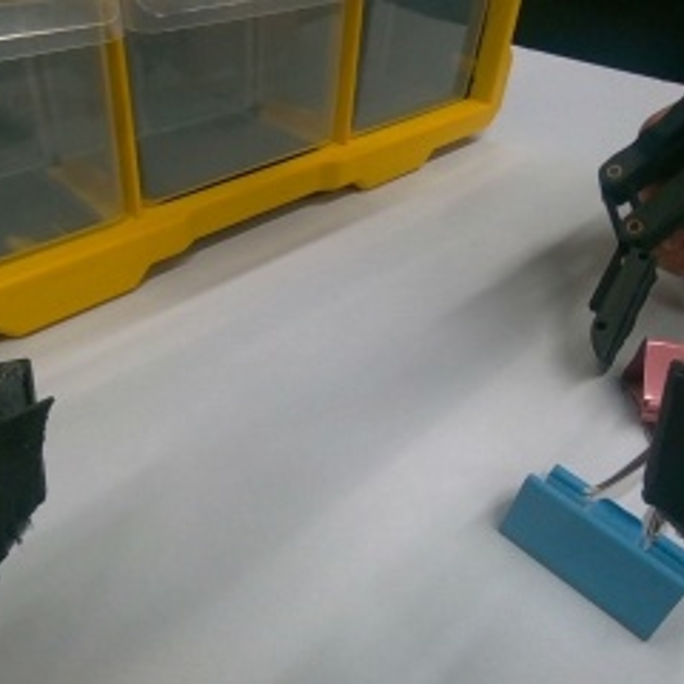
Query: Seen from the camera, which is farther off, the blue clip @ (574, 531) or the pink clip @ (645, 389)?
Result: the pink clip
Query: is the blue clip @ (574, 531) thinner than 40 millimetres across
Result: yes
